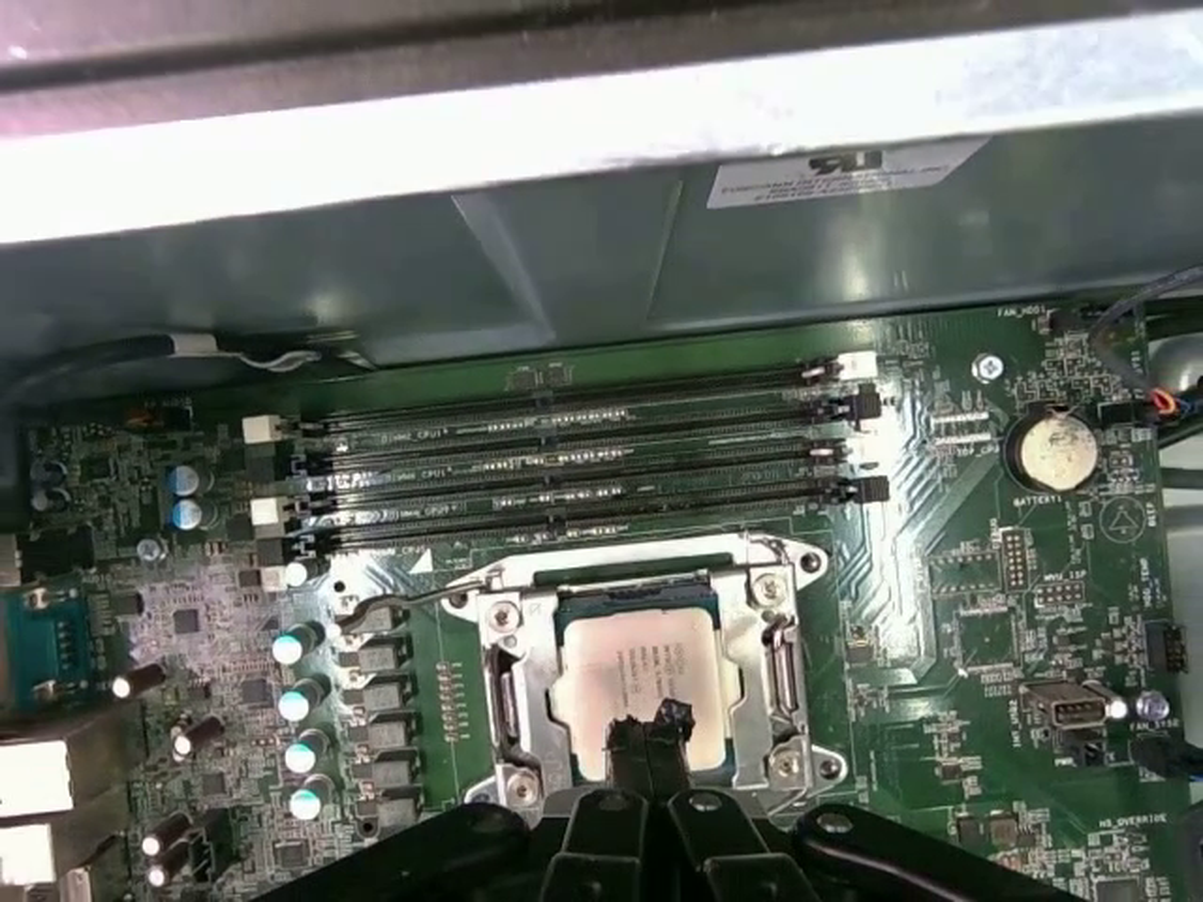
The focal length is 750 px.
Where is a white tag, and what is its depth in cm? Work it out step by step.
Location: (837, 173)
Edges: (713, 187), (967, 159)
Span in pixels = √((967 − 713)² + (187 − 159)²) = 256 px
Real span ≈ 3.0 cm
Depth = focal length × real span ÷ span in pixels = 750 × 3.0 ÷ 256 = 8.8 cm
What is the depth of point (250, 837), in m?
0.20
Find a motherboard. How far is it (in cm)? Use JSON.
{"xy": [365, 602], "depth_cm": 20.1}
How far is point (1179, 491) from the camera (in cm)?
21.5
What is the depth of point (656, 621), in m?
0.19
